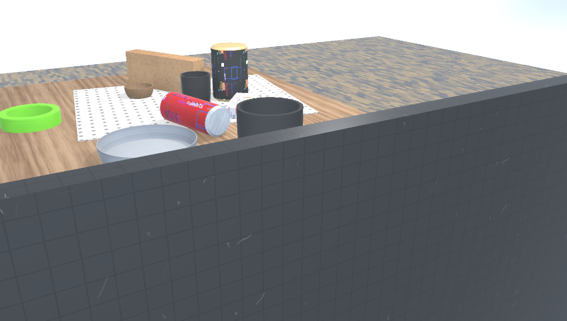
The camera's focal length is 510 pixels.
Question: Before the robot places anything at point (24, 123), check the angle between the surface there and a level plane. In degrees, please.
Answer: 90°.

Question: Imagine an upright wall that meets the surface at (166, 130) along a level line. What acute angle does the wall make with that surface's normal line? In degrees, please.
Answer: 81°.

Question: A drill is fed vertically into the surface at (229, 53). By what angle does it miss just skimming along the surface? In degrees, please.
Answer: 1°.

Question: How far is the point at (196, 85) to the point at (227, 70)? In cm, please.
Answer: 6.7 cm.

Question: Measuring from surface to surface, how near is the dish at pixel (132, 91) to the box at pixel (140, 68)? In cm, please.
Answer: 2.9 cm.

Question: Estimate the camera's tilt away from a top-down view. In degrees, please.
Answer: 68°.

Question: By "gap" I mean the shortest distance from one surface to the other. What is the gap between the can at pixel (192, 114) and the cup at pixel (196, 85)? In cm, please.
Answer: 7.9 cm.

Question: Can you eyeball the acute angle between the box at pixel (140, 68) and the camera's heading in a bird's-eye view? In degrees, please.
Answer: 58°.

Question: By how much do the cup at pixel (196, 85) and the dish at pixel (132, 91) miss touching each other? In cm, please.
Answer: 7.6 cm.

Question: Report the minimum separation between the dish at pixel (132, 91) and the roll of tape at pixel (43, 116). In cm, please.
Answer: 15.8 cm.

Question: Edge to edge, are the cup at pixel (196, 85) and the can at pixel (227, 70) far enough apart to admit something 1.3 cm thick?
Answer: No.

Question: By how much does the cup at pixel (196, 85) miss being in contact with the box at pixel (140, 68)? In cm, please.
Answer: 0.9 cm.

